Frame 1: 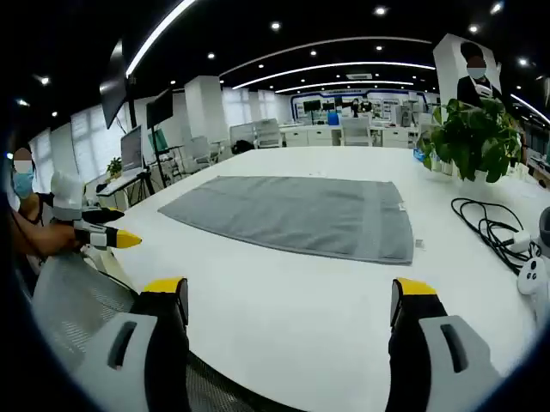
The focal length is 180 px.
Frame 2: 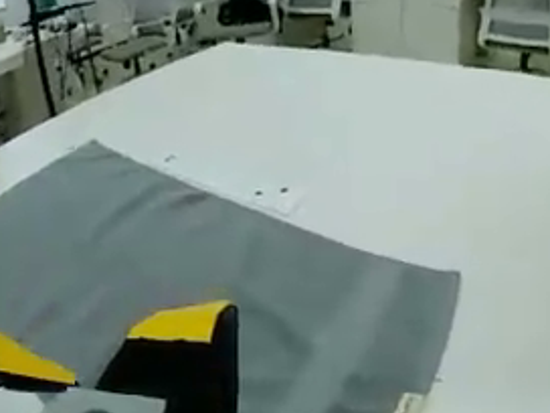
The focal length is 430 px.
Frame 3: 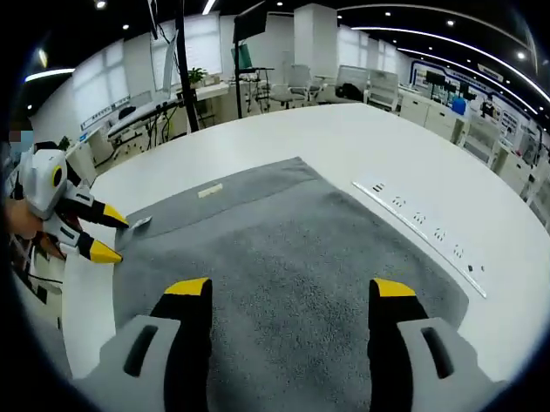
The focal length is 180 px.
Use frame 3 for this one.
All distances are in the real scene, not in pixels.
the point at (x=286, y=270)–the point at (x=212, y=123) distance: 10 ft
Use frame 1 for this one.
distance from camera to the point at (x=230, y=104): 18 ft
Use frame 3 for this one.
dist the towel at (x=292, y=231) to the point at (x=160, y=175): 1 ft
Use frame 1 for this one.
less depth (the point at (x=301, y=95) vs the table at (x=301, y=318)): The table at (x=301, y=318)
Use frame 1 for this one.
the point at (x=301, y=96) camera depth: 20 ft
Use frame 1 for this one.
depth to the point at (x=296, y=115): 20 ft
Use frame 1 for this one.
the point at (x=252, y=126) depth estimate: 10 ft
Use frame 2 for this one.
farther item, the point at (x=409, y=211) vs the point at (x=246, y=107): The point at (x=246, y=107)
